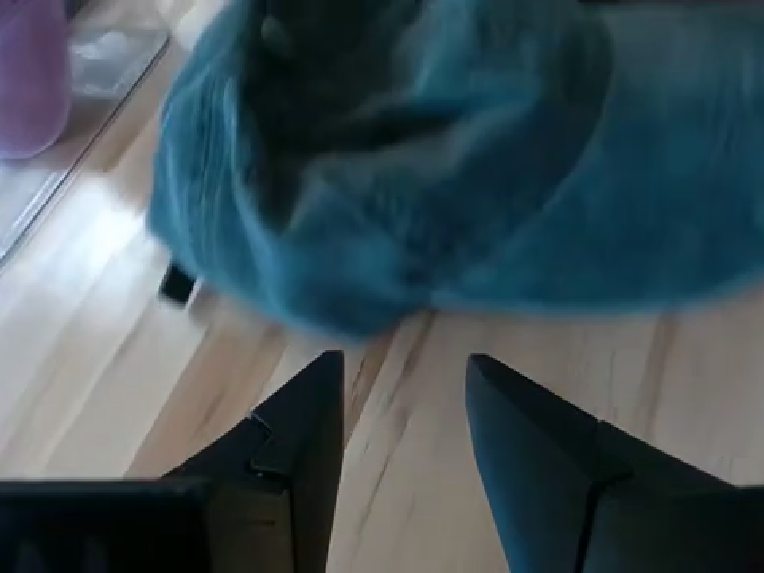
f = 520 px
how far up or down should you move the gripper, in its own frame, to line up on the hat at <492, 161>? Reply in plain English.
Answer:
Nudge it 38 mm up.
Question for the scene: gripper goes 180 mm ahead in its facing direction — is the hat at <492, 161> still beyond it? Return a boolean.
Answer:
false
How far should you strafe to line up with the hat at <492, 161>? Reply in plain English.
Answer:
Around 30 mm right.
